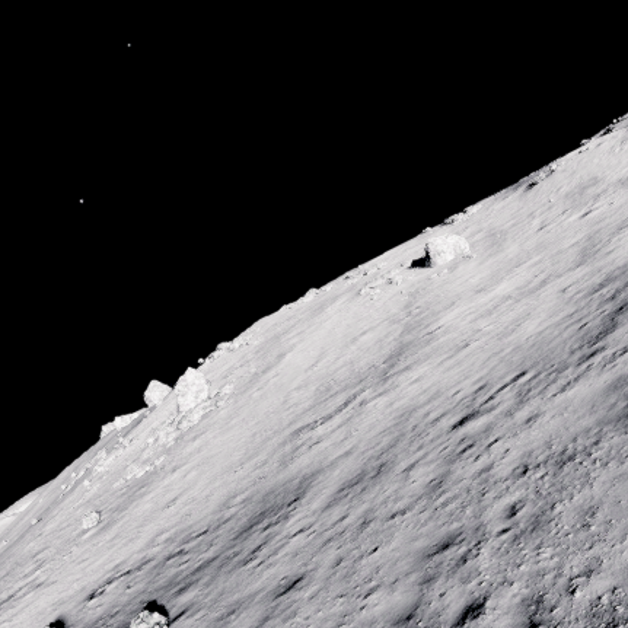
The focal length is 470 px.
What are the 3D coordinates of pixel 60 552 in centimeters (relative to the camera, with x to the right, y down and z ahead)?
(-1557, 1473, 2656)

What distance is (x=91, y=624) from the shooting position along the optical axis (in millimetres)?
15073

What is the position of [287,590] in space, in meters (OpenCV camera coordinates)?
(-0.62, 6.51, 10.13)

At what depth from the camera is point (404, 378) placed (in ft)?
69.1

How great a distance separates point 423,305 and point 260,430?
13475 mm

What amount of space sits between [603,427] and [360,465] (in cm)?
758

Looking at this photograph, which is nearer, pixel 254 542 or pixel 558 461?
pixel 558 461

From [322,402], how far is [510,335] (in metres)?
10.3

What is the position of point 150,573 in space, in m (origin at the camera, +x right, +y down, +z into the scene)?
(-6.24, 9.94, 16.49)

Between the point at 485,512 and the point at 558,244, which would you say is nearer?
the point at 485,512

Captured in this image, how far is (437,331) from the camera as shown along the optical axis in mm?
24986

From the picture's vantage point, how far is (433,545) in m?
8.68

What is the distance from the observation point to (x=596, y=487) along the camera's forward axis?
7.71 m

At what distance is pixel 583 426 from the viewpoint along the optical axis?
9.75 metres

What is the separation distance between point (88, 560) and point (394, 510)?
19.6 metres

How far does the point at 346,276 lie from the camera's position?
1976 inches

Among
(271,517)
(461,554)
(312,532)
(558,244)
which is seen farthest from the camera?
(558,244)

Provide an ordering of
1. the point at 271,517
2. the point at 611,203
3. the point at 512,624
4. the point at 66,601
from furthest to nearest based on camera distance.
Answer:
the point at 611,203 → the point at 66,601 → the point at 271,517 → the point at 512,624

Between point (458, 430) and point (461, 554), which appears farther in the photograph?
point (458, 430)

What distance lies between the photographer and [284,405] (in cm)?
2764

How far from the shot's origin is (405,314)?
31305 mm

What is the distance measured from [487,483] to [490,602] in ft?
11.2

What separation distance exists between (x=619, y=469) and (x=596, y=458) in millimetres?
657
